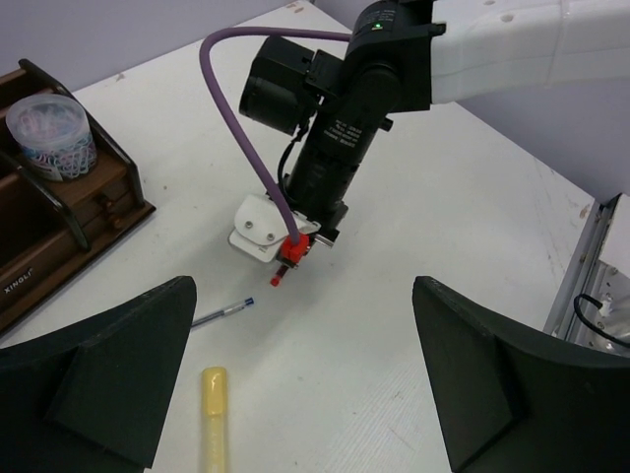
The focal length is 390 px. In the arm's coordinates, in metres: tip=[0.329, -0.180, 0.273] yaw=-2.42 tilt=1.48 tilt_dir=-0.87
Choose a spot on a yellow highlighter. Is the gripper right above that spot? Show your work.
Yellow highlighter: pixel (214, 415)
Where the gripper would land: (248, 413)
Error right in the image: about -0.032 m
Error up in the image: about -0.006 m
Image right, in the arm's axes = (cos(yaw), sin(yaw)) = (cos(-2.42), sin(-2.42)) = (-0.751, -0.661)
Image up, in the arm's axes = (-sin(yaw), cos(yaw)) = (0.661, -0.751)
Move = error right * image right + error up * image up = -0.032 * (-0.751, -0.661) + (-0.006) * (0.661, -0.751) = (0.020, 0.026) m
Goal = tip + move = (0.329, -0.180) + (0.020, 0.026) = (0.349, -0.154) m
Length of the move = sqrt(0.020^2 + 0.026^2) = 0.033 m
Lined up (within 0.02 m)? 0.033 >= 0.02, so no
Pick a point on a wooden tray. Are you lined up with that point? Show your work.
Wooden tray: pixel (59, 227)
Where the gripper would land: (248, 413)
Error right in the image: about -0.201 m
Error up in the image: about 0.148 m
Image right, in the arm's axes = (cos(yaw), sin(yaw)) = (cos(-2.42), sin(-2.42)) = (-0.751, -0.661)
Image up, in the arm's axes = (-sin(yaw), cos(yaw)) = (0.661, -0.751)
Move = error right * image right + error up * image up = -0.201 * (-0.751, -0.661) + 0.148 * (0.661, -0.751) = (0.249, 0.022) m
Goal = tip + move = (0.329, -0.180) + (0.249, 0.022) = (0.578, -0.158) m
Length of the move = sqrt(0.249^2 + 0.022^2) = 0.250 m
Lined up (within 0.02 m)? 0.250 >= 0.02, so no
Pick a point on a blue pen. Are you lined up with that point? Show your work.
Blue pen: pixel (224, 313)
Where the gripper would land: (248, 413)
Error right in the image: about -0.035 m
Error up in the image: about 0.099 m
Image right, in the arm's axes = (cos(yaw), sin(yaw)) = (cos(-2.42), sin(-2.42)) = (-0.751, -0.661)
Image up, in the arm's axes = (-sin(yaw), cos(yaw)) = (0.661, -0.751)
Move = error right * image right + error up * image up = -0.035 * (-0.751, -0.661) + 0.099 * (0.661, -0.751) = (0.092, -0.051) m
Goal = tip + move = (0.329, -0.180) + (0.092, -0.051) = (0.421, -0.231) m
Length of the move = sqrt(0.092^2 + (-0.051)^2) = 0.105 m
Lined up (within 0.02 m)? 0.105 >= 0.02, so no
